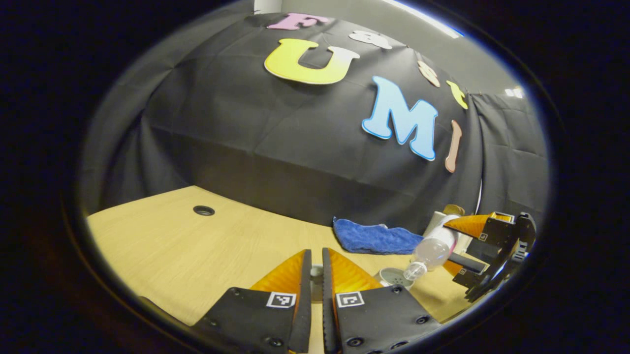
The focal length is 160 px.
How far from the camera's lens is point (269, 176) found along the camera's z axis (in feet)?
1.519

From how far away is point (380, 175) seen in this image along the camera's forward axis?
527 mm

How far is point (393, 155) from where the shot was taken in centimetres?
52.7

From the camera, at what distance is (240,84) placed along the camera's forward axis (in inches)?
15.31

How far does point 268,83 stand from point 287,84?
6.4 cm

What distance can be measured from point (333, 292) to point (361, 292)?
0.016 meters

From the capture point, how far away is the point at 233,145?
16.69 inches

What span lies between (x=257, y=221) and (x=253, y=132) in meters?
0.295

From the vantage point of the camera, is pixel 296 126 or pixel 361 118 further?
pixel 361 118

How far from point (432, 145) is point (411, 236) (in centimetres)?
45.8

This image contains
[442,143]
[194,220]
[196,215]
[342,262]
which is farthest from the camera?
[442,143]

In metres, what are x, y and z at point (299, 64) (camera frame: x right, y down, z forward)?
(-0.060, -0.493, 0.418)

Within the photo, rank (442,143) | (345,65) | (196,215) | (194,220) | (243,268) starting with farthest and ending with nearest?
(442,143) → (345,65) → (196,215) → (194,220) → (243,268)

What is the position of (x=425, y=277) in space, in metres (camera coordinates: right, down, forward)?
(0.274, 0.268, 0.249)

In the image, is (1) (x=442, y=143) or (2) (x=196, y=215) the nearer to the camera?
(2) (x=196, y=215)

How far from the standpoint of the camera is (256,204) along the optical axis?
1.566ft

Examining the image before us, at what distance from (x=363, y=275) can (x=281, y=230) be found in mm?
326

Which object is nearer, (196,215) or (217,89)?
(196,215)

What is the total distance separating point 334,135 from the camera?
0.480m

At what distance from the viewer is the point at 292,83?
42.7 cm

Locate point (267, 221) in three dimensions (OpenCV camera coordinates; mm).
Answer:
(-134, 124, 413)

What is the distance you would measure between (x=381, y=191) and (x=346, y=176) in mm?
157

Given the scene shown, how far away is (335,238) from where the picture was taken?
16.95 inches
